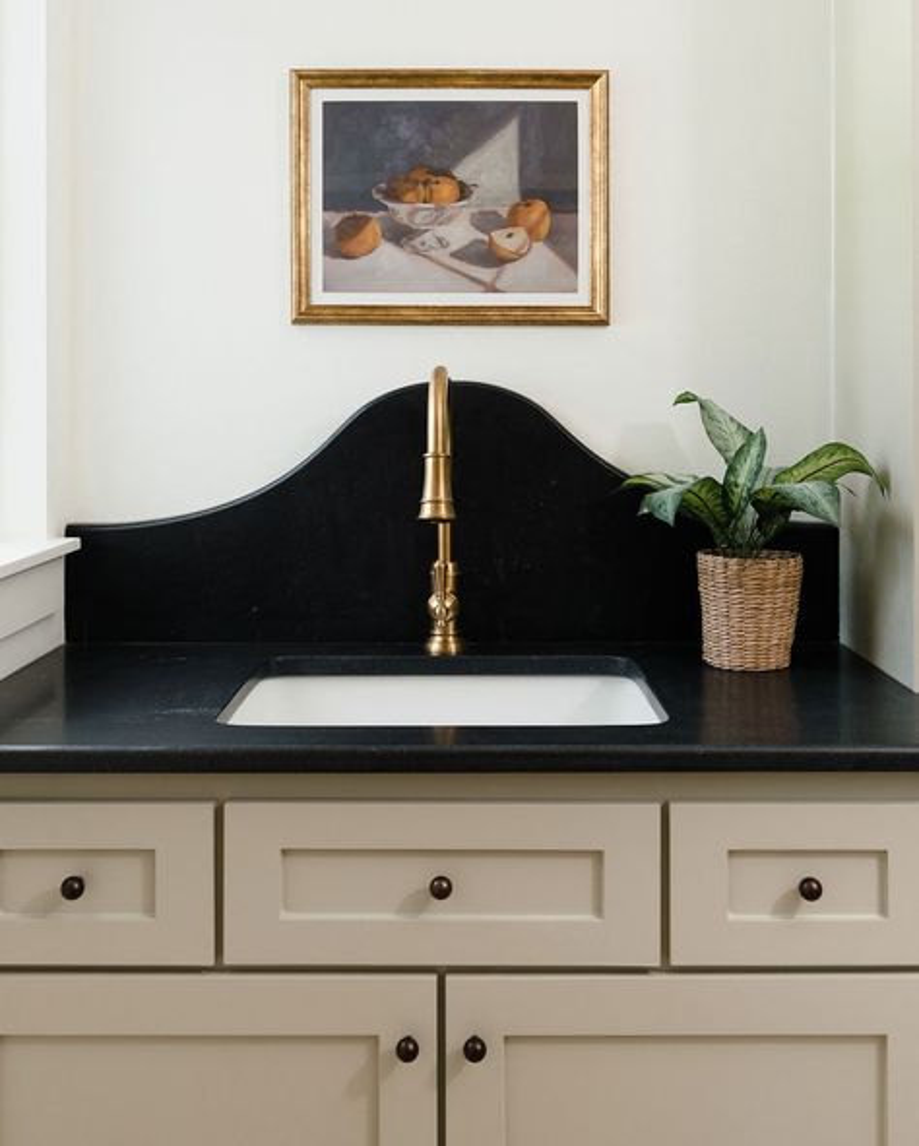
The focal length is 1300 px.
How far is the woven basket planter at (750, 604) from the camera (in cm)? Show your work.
Edge pixels: (765, 551), (765, 672)
Real span ≈ 17.5 cm
Apparent span = 672 − 551 = 121 px
Distance = focal length × real span / apparent span = 1300 × 17.5 / 121 = 188.0 cm
